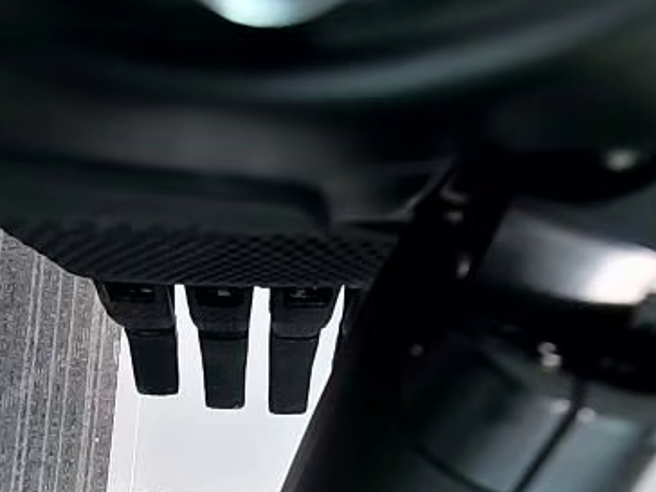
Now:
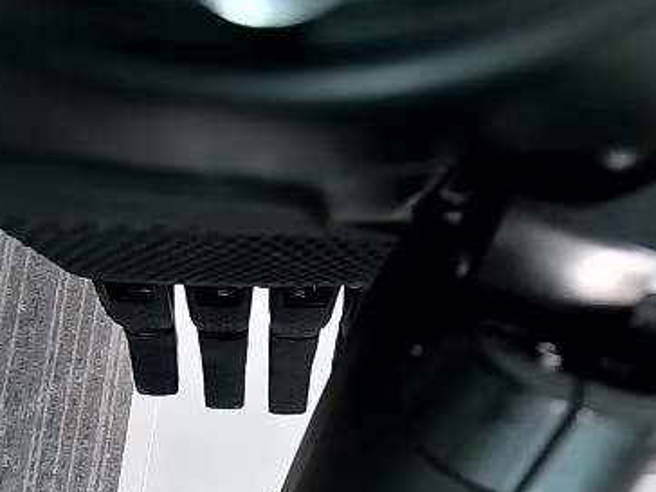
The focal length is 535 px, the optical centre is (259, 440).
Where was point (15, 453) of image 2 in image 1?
[1, 442]
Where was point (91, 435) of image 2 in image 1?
[77, 420]
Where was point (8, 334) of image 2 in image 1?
out of view
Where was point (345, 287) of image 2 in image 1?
on the gripper
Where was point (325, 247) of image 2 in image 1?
on the gripper
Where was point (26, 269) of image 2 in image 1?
out of view
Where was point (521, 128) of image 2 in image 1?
on the gripper
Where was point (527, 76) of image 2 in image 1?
on the gripper
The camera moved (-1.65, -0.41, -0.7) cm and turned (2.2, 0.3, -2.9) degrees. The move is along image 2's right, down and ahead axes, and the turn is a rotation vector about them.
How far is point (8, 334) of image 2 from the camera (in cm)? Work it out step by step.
Same point in image 1: out of view, so can't triangulate
Depth ≈ 57.3 cm
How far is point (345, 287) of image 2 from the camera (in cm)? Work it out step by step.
Same point in image 1: it moves with the camera, so can't triangulate
Depth ≈ 8.6 cm
